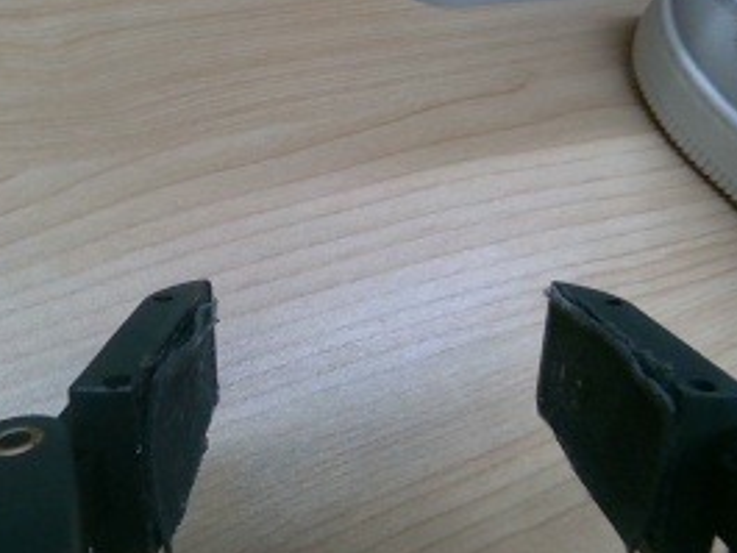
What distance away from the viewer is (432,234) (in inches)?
6.36

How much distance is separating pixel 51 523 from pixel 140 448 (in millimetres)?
15

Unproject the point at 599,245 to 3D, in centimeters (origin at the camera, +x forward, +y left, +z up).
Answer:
(17.2, -6.3, 0.8)

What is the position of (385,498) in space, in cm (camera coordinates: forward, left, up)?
(12.0, -0.3, -4.5)

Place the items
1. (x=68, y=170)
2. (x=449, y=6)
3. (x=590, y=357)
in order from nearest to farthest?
(x=590, y=357) < (x=68, y=170) < (x=449, y=6)

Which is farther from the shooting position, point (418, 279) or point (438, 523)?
point (418, 279)

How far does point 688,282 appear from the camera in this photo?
17.1cm

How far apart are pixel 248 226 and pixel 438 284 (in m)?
0.050

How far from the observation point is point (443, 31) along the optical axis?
0.214 m

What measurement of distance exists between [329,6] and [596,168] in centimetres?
10.4

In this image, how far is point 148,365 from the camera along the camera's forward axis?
7.1 centimetres

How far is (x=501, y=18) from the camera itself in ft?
0.744

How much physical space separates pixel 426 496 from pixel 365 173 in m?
0.088

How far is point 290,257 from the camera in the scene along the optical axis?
0.485 feet

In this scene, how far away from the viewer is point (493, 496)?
12.5 cm

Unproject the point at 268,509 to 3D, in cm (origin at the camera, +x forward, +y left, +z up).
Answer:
(11.4, 1.9, -4.5)

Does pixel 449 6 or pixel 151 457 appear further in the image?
pixel 449 6

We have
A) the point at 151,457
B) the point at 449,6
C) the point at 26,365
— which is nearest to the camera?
the point at 151,457

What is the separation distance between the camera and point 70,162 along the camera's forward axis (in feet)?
0.490

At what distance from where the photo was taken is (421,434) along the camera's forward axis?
0.425ft

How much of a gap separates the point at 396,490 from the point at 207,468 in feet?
0.125

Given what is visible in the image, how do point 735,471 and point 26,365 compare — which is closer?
point 735,471
